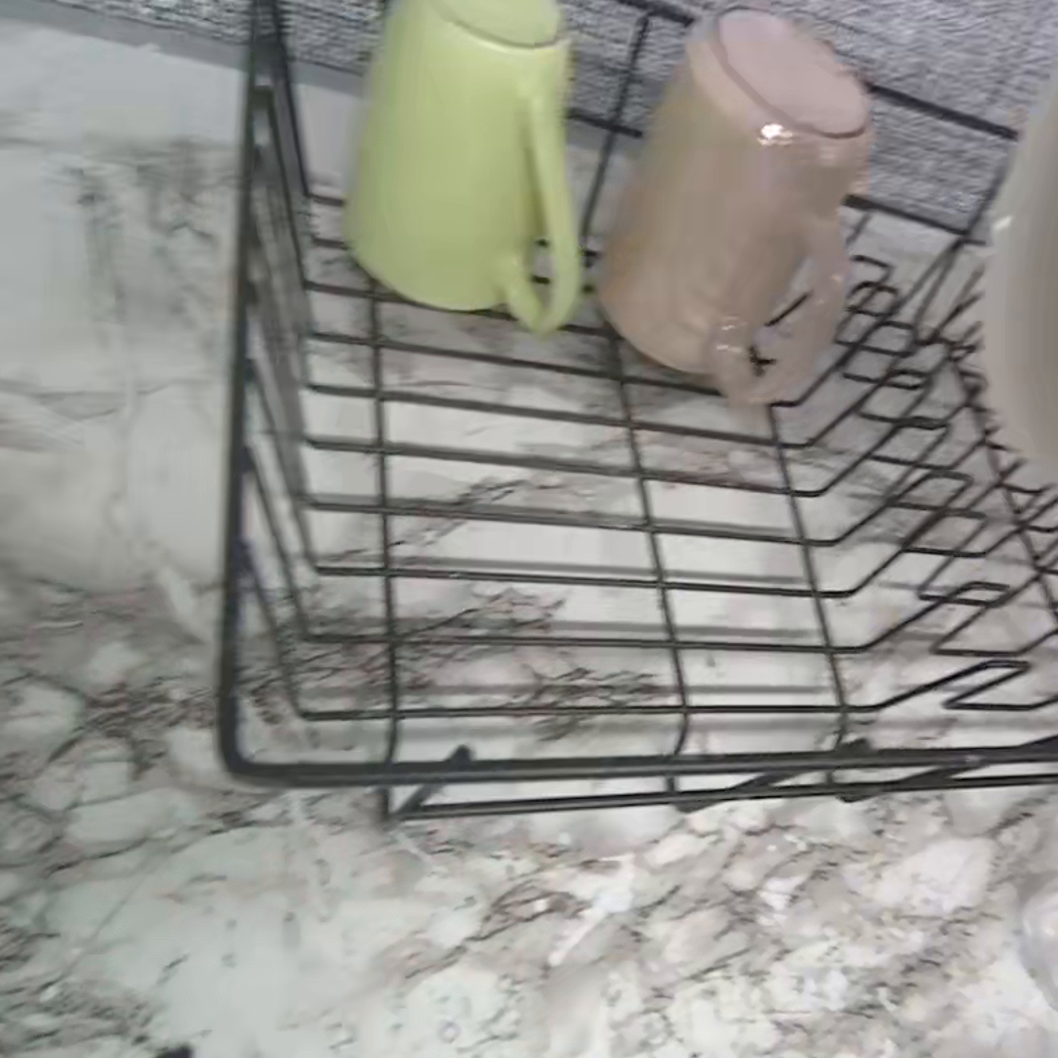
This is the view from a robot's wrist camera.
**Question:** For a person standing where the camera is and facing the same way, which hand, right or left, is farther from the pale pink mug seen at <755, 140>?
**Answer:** Left

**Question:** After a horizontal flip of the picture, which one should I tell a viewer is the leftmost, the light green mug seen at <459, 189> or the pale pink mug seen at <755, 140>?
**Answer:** The pale pink mug

